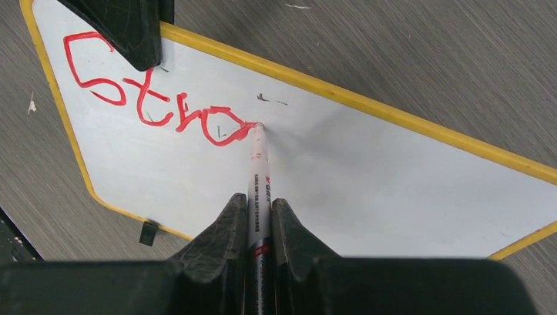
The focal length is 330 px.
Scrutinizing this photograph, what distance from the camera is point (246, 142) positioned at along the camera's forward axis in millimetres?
193

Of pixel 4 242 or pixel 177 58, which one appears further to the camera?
pixel 4 242

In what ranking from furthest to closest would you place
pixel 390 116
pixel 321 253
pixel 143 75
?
1. pixel 143 75
2. pixel 390 116
3. pixel 321 253

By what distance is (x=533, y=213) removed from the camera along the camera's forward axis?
17.4 centimetres

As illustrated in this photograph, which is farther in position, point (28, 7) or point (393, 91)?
point (393, 91)

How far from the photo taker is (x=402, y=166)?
174 mm

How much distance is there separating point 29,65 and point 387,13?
369mm

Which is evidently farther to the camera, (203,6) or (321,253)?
(203,6)

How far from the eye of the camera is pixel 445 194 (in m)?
0.181

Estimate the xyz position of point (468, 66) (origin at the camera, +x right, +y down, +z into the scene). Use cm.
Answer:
(18.3, -8.8, 32.8)

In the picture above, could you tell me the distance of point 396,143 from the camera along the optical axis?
16.5 cm

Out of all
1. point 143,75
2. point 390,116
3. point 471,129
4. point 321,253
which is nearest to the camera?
point 321,253

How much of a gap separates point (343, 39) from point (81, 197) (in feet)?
1.029

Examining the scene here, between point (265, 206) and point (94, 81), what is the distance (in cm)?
13.3

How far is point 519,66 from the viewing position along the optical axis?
0.326 metres

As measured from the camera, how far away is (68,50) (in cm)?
17.9

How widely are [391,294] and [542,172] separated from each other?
166mm

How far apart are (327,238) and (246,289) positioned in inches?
5.72

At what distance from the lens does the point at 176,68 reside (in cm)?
16.7

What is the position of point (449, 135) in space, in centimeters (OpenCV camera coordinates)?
(7.9, -1.0, 15.6)

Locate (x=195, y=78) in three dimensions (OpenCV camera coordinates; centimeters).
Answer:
(-4.2, -4.0, 16.9)

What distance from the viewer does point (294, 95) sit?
0.525 ft

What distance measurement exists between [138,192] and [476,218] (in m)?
0.241
